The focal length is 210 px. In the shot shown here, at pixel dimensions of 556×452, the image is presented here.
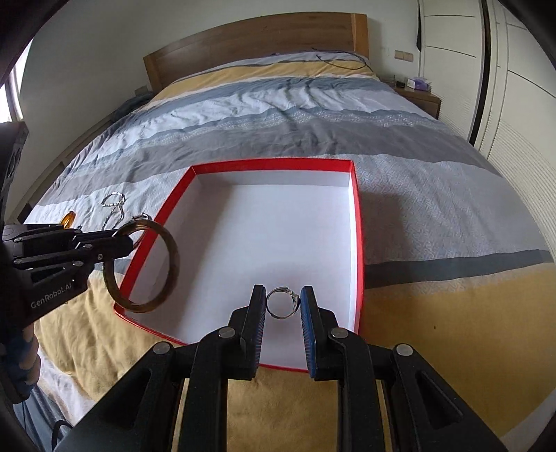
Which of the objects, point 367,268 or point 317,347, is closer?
point 317,347

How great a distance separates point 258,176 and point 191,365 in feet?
0.750

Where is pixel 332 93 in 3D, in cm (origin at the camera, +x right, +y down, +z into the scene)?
(16.8, -48.9, 60.0)

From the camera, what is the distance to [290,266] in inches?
7.65

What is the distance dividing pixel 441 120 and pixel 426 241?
5.149 feet

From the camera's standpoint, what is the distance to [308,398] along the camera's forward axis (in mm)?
119

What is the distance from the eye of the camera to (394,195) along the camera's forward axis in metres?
0.225

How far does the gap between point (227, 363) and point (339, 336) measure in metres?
0.042

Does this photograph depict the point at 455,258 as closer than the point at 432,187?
Yes

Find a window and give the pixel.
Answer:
[14, 94]

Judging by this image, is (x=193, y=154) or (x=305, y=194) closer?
(x=305, y=194)

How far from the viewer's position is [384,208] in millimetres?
216

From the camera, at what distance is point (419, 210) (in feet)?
0.675

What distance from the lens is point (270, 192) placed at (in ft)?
0.838

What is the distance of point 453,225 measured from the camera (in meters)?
0.187

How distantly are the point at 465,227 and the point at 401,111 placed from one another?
0.410 meters

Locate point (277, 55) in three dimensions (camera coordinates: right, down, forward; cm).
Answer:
(-3.9, -123.7, 107.0)

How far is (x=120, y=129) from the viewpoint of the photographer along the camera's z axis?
2.935 feet

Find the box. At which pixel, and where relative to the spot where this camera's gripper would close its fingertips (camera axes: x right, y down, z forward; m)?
[271,243], offset (-0.012, -0.030, 0.083)
